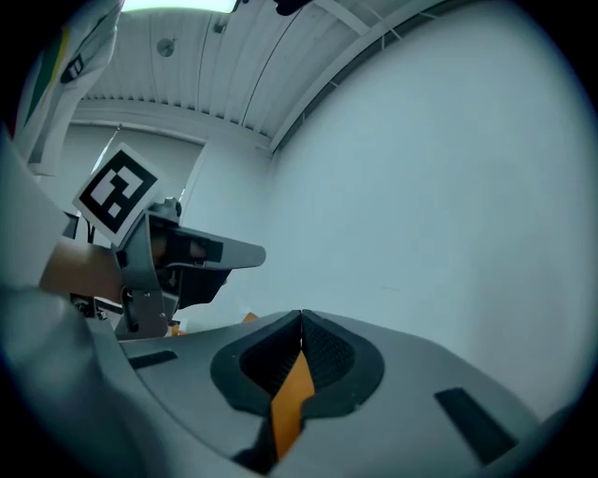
<question>Can you measure the point at 234,136 to the point at 303,362 (centimeters)?</question>
<answer>243.2 cm</answer>
<question>Range to the point at 234,136 (centimeters)?</question>
<answer>162.3 cm</answer>
<question>Does the point at 202,122 appear closer to the camera than the point at 396,305 in this picture?</question>
<answer>No</answer>
<question>If you measured straight from the point at 370,235 to the point at 346,267 with a ruler, what would you get (centimeters)?</question>
<answer>16.5 cm</answer>
<question>43 cm — is the point at 346,267 closer than that to the camera?</question>
<answer>No</answer>
<question>which is deeper the point at 370,235 or the point at 233,133</question>
<answer>The point at 233,133</answer>
<question>Compute the depth of the point at 303,362 in camera coordinates. Report lengths in centimeters.</question>
<answer>43.9 cm</answer>
